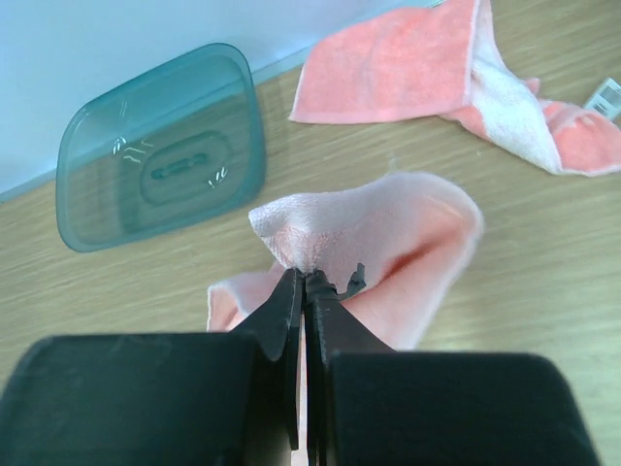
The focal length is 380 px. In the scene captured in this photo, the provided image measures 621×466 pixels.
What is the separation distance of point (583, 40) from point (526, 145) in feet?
0.45

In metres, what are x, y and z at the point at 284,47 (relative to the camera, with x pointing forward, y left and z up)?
(0.540, 0.039, 0.265)

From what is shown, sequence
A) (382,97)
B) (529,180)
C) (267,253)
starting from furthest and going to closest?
(267,253) > (382,97) > (529,180)

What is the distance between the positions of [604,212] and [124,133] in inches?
26.12

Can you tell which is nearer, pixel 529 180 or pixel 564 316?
pixel 564 316

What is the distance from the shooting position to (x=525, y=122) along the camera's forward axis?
1.263 feet

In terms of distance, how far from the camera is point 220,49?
49.7 centimetres

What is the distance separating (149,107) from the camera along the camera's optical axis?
1.920 ft

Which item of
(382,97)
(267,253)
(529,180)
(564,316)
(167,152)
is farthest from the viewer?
(167,152)

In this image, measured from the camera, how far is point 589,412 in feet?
1.15

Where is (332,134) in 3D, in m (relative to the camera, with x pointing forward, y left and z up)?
(0.499, -0.027, 0.129)

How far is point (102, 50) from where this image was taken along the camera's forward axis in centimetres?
48.7

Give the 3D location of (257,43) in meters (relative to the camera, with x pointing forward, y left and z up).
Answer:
(0.524, 0.076, 0.263)

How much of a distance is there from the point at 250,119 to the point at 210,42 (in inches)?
4.49

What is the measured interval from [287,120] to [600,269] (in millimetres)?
403

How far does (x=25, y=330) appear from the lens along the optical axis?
0.67 metres

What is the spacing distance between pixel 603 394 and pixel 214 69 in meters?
0.58

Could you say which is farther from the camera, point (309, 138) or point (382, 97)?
point (309, 138)

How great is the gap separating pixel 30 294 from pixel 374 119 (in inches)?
26.65

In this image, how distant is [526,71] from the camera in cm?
42.1

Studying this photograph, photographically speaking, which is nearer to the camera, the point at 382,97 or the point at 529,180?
the point at 529,180

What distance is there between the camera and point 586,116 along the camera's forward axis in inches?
15.12

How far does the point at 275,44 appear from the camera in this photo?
53.2 centimetres
